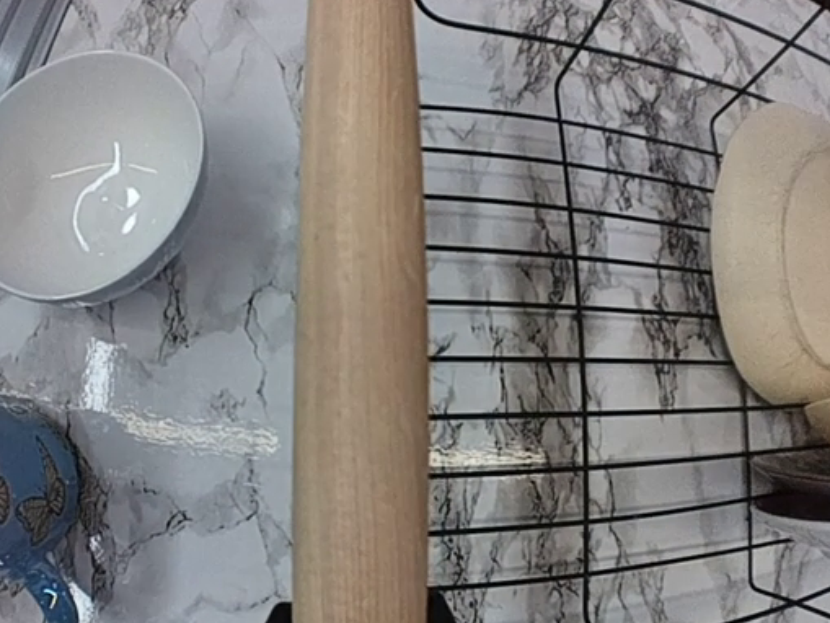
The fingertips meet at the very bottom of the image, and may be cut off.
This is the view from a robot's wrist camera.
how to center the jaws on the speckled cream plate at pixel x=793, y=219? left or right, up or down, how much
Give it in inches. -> 9.7 to the right, 1.6 up
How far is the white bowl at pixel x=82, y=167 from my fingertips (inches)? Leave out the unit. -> 10.0
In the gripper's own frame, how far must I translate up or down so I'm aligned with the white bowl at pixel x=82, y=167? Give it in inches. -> 2.0 up
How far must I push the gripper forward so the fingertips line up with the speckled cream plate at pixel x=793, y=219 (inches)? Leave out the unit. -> 6.9
